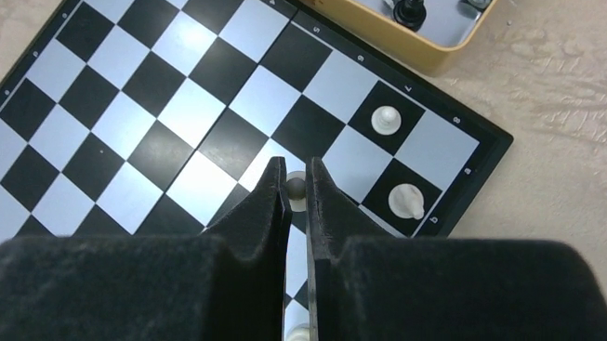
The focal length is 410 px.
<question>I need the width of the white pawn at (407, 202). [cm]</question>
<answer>1.8 cm</answer>
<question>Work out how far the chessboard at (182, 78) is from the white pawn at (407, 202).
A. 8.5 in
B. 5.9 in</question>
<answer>B. 5.9 in</answer>
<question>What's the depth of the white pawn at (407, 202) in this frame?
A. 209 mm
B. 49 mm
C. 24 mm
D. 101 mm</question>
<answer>A. 209 mm</answer>
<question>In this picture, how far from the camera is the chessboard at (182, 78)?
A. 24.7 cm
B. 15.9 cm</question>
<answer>A. 24.7 cm</answer>
